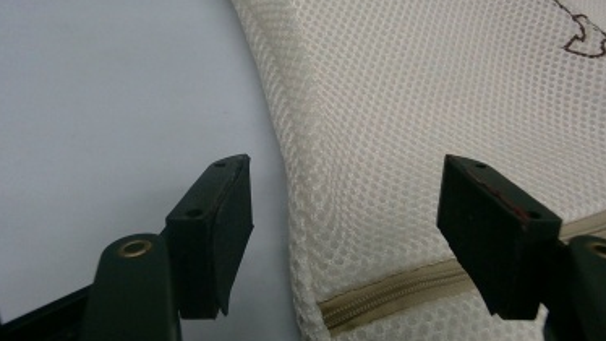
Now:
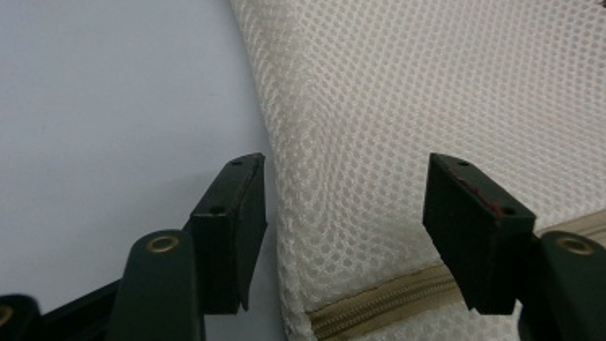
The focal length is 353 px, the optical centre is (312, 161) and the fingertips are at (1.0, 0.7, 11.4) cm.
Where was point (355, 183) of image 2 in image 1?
[358, 192]
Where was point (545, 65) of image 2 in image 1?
[520, 97]
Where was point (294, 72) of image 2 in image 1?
[302, 94]
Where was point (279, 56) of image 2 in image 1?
[290, 78]
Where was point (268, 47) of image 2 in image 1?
[280, 72]
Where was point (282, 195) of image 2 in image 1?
[295, 198]
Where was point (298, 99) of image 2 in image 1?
[309, 115]
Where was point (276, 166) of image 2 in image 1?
[287, 173]
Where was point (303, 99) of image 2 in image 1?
[313, 116]
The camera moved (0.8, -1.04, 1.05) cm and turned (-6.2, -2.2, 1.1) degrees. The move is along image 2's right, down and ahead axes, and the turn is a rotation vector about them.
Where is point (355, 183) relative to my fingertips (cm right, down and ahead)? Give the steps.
Same point in image 1: (358, 192)
Lens distortion: small
With the camera's turn undone = (358, 192) rotated by (6.2, 2.2, -1.1) degrees = (372, 153)
Parallax in y = 153 - 183 = -30 px
Pixels from centre = 153 - 161 = -8 px
Depth = (focal length * move down - pixels from centre * move ahead) / parallax = (353 * (-1.04) - (-8) * 1.05) / (-30) = (-367.12 - (-8.4)) / (-30) = -358.72 / (-30) = 12.0 cm
Right of the camera = (x - centre x) * depth / focal length = (355 - 312) * 12.0 / 353 = 1.5 cm
Down from the camera = (y - centre y) * depth / focal length = (183 - 161) * 12.0 / 353 = 0.7 cm
From the fingertips = (right, down, depth) - fingertips = (1.5, 0.7, 12.0) - (1.0, 0.7, 11.4) = (0.5, 0.0, 0.6) cm
Would closing now pinch that exact spot? maybe
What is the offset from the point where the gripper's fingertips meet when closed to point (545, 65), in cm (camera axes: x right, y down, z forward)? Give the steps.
Same point in image 1: (520, 97)
Lens distortion: small
With the camera's turn undone = (520, 97) rotated by (6.2, 2.2, -1.1) degrees = (543, 50)
Parallax in y = 50 - 65 = -15 px
Pixels from centre = 50 - 161 = -111 px
Depth = (focal length * move down - pixels from centre * move ahead) / parallax = (353 * (-1.04) - (-111) * 1.05) / (-15) = (-367.12 - (-116.55)) / (-15) = -250.57 / (-15) = 16.7 cm
Right of the camera = (x - centre x) * depth / focal length = (545 - 312) * 16.7 / 353 = 11.0 cm
Down from the camera = (y - centre y) * depth / focal length = (65 - 161) * 16.7 / 353 = -4.5 cm
From the fingertips = (right, down, depth) - fingertips = (11.0, -4.5, 16.7) - (1.0, 0.7, 11.4) = (10.0, -5.2, 5.3) cm
Would closing now pinch that exact spot? no
